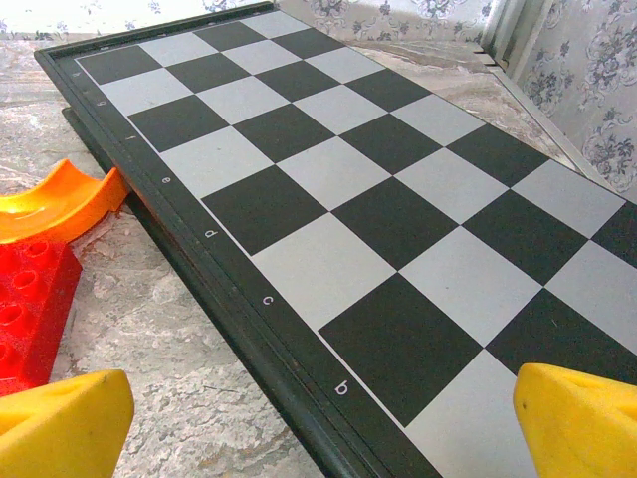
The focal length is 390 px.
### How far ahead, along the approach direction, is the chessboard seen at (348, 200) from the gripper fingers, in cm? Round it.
9cm in the pointing direction.

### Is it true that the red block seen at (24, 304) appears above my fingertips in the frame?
Yes.

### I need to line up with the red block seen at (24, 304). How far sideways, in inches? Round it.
It comes to 5in left.

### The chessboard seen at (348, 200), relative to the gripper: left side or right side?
The chessboard seen at (348, 200)? right.

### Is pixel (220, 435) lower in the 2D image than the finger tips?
Yes.

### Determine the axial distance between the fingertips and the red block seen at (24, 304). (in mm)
I'd say 57mm.

